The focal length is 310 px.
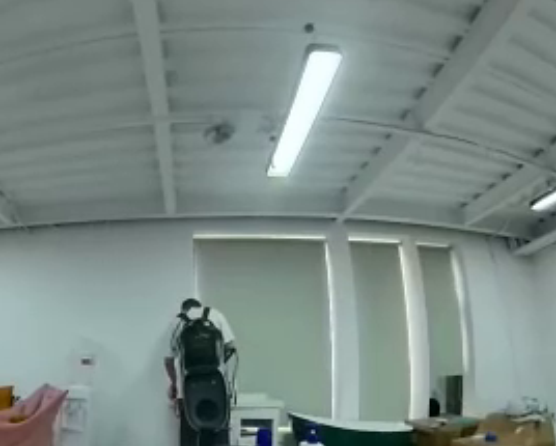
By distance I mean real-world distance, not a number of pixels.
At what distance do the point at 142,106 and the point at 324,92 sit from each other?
46.04 inches

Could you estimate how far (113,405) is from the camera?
7.755ft

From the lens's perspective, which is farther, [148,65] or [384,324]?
[384,324]

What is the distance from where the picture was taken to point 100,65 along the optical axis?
169.9cm

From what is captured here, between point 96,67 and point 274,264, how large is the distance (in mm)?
2585

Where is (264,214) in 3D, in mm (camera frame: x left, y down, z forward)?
(136, -87, 3464)

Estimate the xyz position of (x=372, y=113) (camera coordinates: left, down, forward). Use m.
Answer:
(-0.730, -0.818, 2.611)

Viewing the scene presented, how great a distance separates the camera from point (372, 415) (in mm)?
3244

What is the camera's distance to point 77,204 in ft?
9.732

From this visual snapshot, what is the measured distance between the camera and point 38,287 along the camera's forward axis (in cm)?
261.7

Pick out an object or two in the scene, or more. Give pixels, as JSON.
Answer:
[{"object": "white ribbed ceiling", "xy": [148, 1]}]

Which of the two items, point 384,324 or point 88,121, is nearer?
point 88,121

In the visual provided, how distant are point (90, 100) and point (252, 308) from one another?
2453mm

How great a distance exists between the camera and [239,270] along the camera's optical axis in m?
3.449

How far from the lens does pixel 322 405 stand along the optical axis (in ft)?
10.349

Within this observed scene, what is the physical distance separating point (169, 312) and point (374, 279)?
238.7 cm

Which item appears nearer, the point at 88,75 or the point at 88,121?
the point at 88,75

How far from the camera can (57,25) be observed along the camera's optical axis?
1.371m
